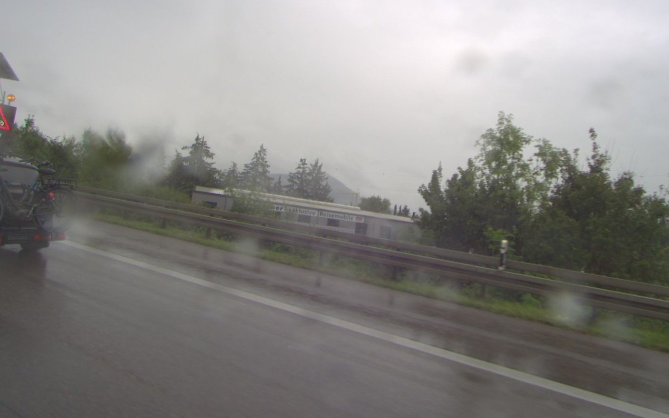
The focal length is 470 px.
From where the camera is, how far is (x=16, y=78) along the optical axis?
24879 millimetres

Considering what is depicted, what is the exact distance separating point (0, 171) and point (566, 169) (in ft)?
51.7

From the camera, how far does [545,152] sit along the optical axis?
50.7 ft

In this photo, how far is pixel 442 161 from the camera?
2024 cm

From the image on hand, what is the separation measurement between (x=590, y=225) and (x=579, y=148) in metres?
2.59

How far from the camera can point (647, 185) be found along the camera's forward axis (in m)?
15.2

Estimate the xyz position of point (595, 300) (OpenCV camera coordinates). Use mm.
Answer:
(4476, 1514, 7805)

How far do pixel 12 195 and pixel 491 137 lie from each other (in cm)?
1584

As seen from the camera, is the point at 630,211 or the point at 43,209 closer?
the point at 43,209

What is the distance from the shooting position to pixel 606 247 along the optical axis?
1362cm

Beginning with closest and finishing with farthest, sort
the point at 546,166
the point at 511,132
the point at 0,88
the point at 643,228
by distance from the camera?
the point at 643,228 → the point at 546,166 → the point at 511,132 → the point at 0,88

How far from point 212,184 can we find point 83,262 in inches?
479

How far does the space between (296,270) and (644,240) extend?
1154 cm

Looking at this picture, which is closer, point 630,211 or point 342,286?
point 342,286

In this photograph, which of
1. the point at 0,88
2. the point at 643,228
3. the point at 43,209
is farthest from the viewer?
the point at 0,88

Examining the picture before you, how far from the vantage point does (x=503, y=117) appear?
17408 mm

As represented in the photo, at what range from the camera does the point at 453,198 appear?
1844 centimetres

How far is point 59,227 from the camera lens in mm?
6741

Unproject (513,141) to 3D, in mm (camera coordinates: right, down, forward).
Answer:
(6421, -2313, 16390)

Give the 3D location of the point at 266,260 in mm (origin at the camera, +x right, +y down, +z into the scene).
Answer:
(-1545, 1143, 10946)

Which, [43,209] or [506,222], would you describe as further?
[506,222]

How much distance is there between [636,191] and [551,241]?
2.79 m

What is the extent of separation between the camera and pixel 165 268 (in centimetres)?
817
